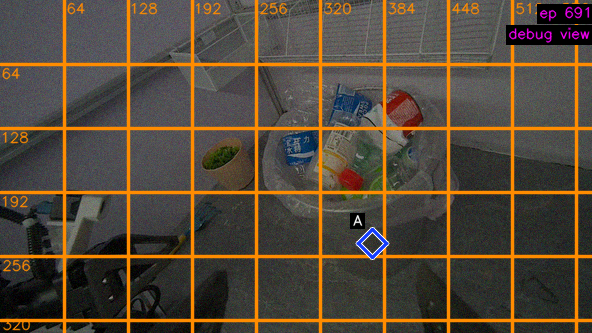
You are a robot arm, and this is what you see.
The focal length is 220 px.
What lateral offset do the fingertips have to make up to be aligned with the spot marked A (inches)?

3.2 right

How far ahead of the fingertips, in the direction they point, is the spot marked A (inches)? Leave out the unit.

7.4

